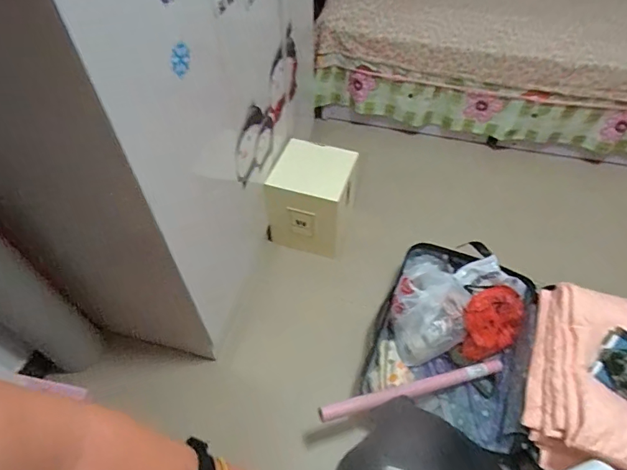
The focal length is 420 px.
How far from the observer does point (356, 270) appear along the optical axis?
5.226 ft

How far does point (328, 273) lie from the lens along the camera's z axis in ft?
5.223

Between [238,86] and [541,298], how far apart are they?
1266 millimetres

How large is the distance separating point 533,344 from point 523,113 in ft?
3.336

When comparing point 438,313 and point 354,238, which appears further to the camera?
point 354,238

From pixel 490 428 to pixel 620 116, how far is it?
1.334 m

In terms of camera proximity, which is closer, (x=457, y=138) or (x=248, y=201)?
(x=248, y=201)

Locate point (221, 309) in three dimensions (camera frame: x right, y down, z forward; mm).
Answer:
(-354, 285, 1604)

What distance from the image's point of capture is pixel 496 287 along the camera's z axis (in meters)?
1.291

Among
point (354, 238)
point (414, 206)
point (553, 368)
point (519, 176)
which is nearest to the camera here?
point (553, 368)

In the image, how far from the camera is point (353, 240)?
1650mm

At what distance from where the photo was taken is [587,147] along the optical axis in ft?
5.827

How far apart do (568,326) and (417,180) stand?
3.878 ft

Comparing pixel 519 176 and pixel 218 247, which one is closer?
pixel 218 247

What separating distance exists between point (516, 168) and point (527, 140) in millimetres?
128

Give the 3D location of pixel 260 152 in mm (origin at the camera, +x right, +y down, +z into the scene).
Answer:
(-162, -251, 1277)

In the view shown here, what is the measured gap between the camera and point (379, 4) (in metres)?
1.793

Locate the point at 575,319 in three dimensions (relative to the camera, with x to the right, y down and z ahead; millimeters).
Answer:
(695, 225, 1111)

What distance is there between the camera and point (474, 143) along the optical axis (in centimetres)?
195.3

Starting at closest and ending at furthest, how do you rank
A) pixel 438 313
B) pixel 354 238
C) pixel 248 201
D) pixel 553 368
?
pixel 553 368 < pixel 438 313 < pixel 248 201 < pixel 354 238

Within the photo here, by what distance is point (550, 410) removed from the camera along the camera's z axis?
99.8cm

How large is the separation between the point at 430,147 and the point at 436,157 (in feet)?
0.202

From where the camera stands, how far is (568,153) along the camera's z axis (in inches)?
72.40
